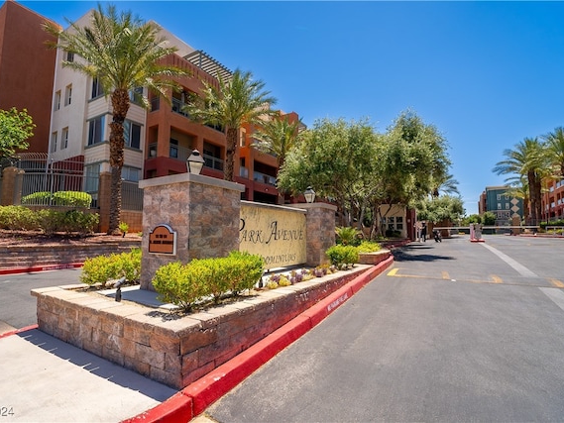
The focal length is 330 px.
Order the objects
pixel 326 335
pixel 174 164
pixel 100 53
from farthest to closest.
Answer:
pixel 174 164 > pixel 100 53 > pixel 326 335

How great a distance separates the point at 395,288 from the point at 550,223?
42.1 metres

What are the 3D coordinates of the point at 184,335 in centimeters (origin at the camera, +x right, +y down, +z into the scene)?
(-100, 128, 338)

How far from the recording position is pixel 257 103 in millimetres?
22453

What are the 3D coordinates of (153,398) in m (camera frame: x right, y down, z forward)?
(-1.26, 1.83, 3.18)

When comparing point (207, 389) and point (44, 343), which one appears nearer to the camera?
point (207, 389)

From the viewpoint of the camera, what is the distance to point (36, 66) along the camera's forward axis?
2503cm

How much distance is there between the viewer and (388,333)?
556 cm

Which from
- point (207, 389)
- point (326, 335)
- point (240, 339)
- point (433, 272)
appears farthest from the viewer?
point (433, 272)

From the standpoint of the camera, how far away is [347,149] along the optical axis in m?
18.0

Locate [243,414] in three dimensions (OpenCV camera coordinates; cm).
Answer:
(-38, 202, 326)

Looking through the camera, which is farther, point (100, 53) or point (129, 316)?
point (100, 53)

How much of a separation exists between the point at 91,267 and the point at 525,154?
4531 centimetres

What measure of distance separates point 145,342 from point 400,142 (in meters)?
17.1

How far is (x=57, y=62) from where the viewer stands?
25.8m

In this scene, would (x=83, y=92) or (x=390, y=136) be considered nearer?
(x=390, y=136)

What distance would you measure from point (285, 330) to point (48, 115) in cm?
2903

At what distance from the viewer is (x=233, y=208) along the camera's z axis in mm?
6387

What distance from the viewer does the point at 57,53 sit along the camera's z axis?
85.0 feet

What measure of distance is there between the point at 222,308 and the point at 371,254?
28.4 feet

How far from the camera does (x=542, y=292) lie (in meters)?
8.56

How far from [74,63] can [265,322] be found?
18243mm

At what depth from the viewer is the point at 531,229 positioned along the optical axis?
133ft
